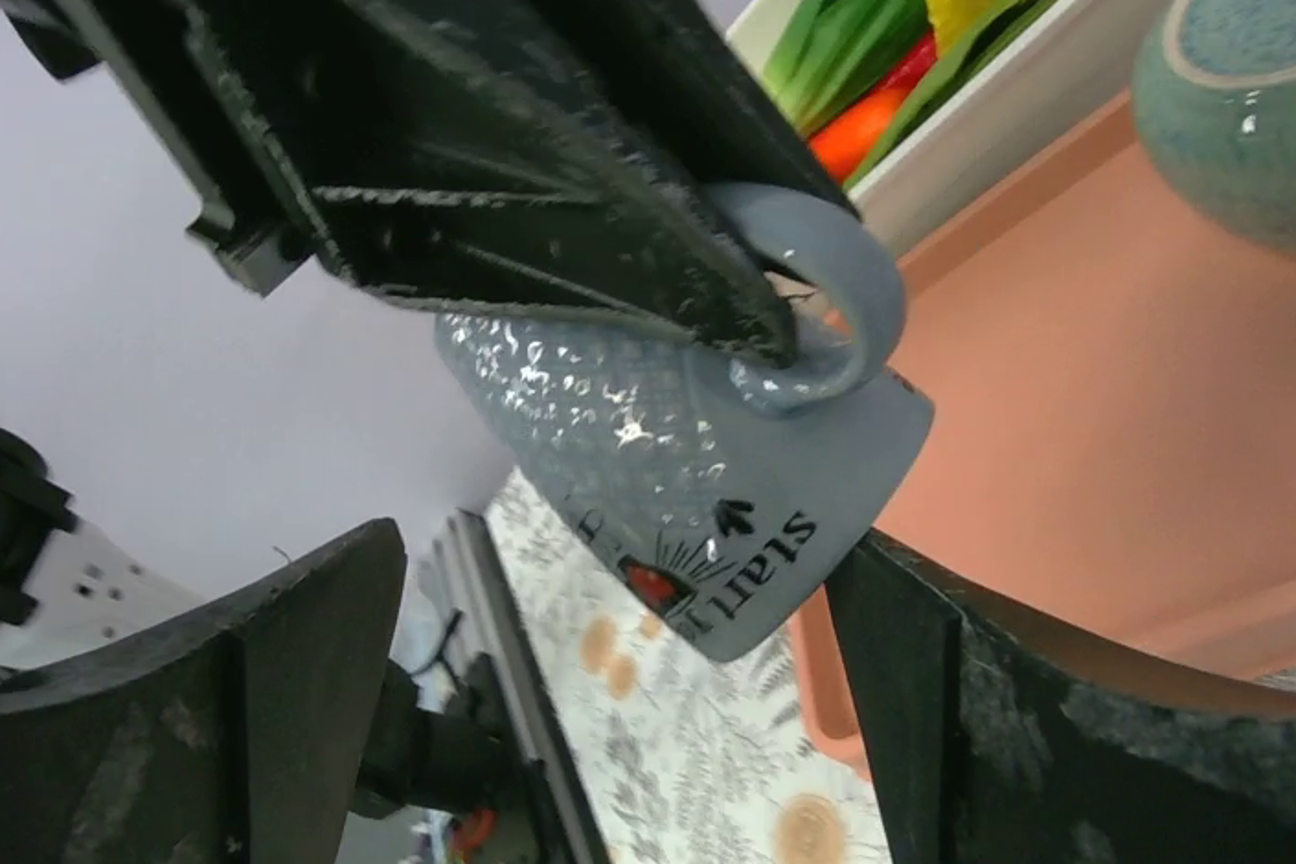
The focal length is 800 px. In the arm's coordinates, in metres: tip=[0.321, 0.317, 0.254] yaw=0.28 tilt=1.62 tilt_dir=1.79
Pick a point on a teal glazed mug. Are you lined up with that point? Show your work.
Teal glazed mug: pixel (719, 466)
Where the gripper would land if lowered straight down: (611, 535)
Offset right in the picture ≈ 0.030 m
Offset up in the picture ≈ -0.004 m
Picture right, in the arm's axes = (cos(yaw), sin(yaw)) = (cos(0.28), sin(0.28)) = (0.961, 0.276)
Picture up, in the arm's axes = (-sin(yaw), cos(yaw)) = (-0.276, 0.961)
Move = offset right × picture right + offset up × picture up = 0.030 × (0.961, 0.276) + (-0.004) × (-0.276, 0.961) = (0.030, 0.004) m
Goal = tip + move = (0.321, 0.317) + (0.030, 0.004) = (0.351, 0.321) m
Distance to move = √(0.030² + 0.004²) = 0.030 m
Lined up (within 0.02 m)? 0.030 ≥ 0.02, so no
